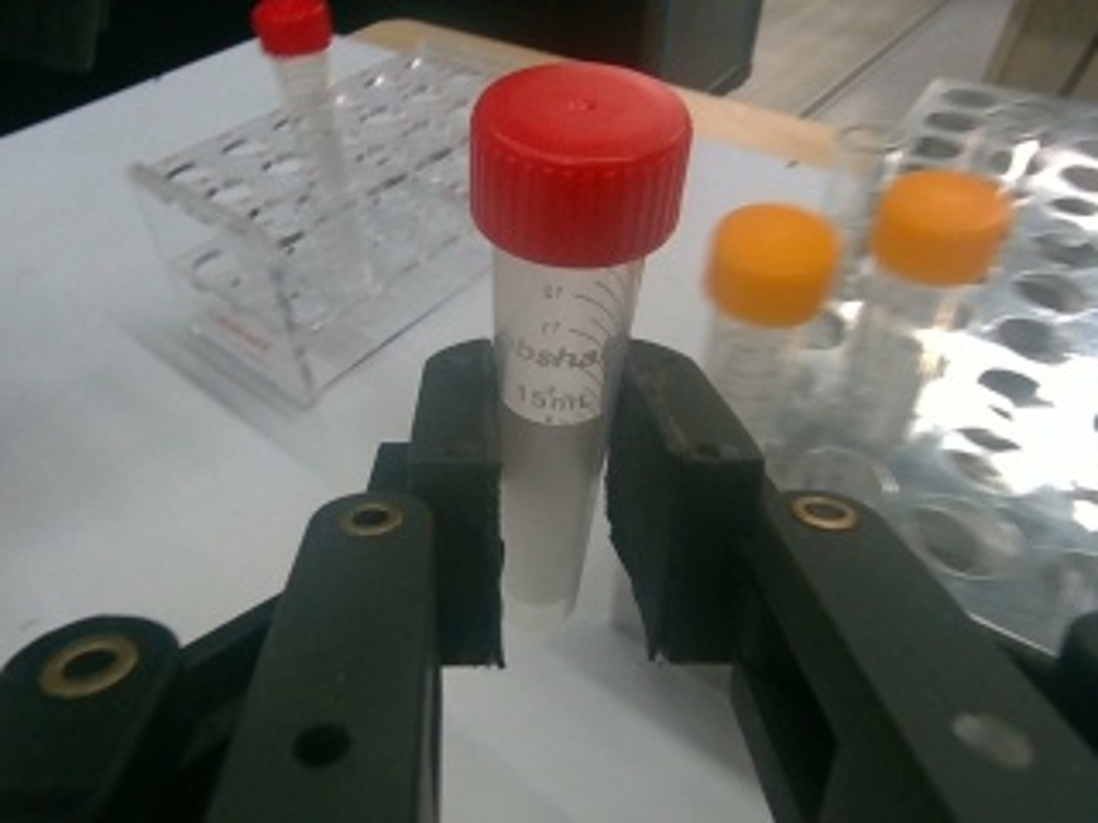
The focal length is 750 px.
Someone ordered these by distance from the lens, farthest first: the orange cap at [941, 224], then the red cap at [578, 125]. Is that wrong or correct?
correct

If the camera moved only as far as the orange cap at [941, 224] is away, would it still fall short of the red cap at [578, 125]?
no

If a robot sorting these two by position mixed up its rule and ordered them left-to-right instead of right-to-left, which comes first, the orange cap at [941, 224] or the red cap at [578, 125]?
the red cap

With the photo rotated by one half turn, is the orange cap at [941, 224] to the left or right of the red cap at [578, 125]?
left

